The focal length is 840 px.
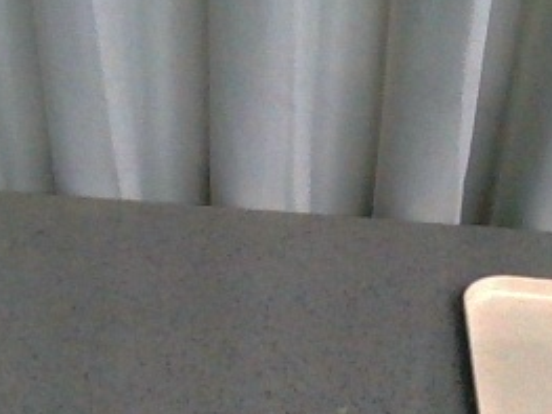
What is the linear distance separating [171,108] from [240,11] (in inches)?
4.43

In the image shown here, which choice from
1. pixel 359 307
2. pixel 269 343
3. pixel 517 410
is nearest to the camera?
pixel 517 410

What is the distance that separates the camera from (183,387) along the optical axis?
0.48 m

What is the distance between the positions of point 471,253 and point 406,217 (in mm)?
63

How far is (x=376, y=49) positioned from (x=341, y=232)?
14.3cm

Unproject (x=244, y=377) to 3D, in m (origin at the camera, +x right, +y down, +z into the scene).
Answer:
(-0.019, 0.101, 0.491)

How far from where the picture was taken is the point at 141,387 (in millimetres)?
478

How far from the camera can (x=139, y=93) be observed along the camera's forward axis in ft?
2.17

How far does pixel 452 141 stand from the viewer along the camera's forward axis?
2.082 feet

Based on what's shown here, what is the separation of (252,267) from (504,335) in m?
0.18

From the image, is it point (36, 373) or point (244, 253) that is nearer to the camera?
point (36, 373)

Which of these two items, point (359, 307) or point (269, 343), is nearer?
point (269, 343)

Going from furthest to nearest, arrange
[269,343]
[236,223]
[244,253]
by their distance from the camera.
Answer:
[236,223]
[244,253]
[269,343]

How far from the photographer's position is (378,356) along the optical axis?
20.35 inches

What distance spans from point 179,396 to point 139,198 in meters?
0.27

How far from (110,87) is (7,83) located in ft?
0.34

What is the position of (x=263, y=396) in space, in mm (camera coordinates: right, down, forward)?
(-7, 109, 475)

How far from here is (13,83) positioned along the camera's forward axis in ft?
2.23

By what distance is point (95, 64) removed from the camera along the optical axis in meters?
0.62

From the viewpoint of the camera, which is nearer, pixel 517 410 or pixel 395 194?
pixel 517 410

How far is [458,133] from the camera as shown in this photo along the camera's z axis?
63.2 cm

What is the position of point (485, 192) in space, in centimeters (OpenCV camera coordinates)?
(17.0, -1.1, 69.2)

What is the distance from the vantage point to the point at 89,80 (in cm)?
63.3
